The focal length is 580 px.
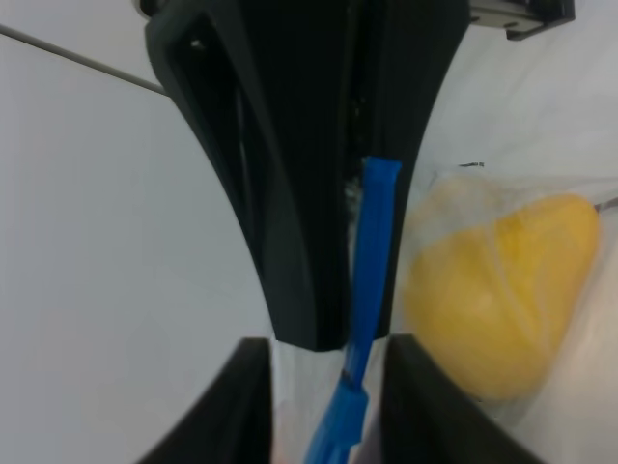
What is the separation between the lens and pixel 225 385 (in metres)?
0.10

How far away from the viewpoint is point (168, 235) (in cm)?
47.8

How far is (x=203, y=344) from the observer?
1.496ft

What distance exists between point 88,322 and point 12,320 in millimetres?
50

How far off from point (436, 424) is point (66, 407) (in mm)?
381

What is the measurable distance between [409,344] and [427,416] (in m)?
0.03

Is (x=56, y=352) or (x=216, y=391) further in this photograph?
(x=56, y=352)

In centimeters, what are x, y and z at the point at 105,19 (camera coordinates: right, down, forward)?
(-18.3, -18.9, 52.0)

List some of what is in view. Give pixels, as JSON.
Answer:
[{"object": "strip", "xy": [372, 243]}]

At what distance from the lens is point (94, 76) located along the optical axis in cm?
51.5

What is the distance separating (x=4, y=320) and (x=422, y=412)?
400mm

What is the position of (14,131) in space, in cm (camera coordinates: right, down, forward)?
(-24.0, -8.3, 47.3)

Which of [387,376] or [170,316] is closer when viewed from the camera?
[387,376]

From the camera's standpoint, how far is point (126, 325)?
441mm

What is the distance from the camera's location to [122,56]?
525mm

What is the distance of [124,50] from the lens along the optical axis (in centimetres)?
52.5

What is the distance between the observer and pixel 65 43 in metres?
0.51
